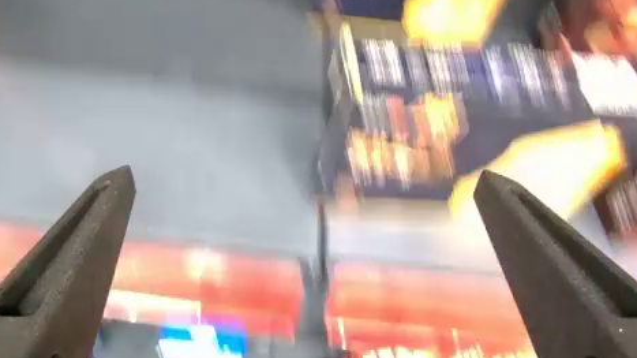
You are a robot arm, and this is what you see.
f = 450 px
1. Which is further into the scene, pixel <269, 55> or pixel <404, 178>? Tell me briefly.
I think pixel <269, 55>.
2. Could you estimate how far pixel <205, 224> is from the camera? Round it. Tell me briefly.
Close to 28 cm.
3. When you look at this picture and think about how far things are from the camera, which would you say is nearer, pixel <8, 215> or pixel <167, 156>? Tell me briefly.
pixel <8, 215>
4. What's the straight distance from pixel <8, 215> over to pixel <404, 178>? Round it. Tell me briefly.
approx 24 cm
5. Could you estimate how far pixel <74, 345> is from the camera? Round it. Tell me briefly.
Around 8 cm.
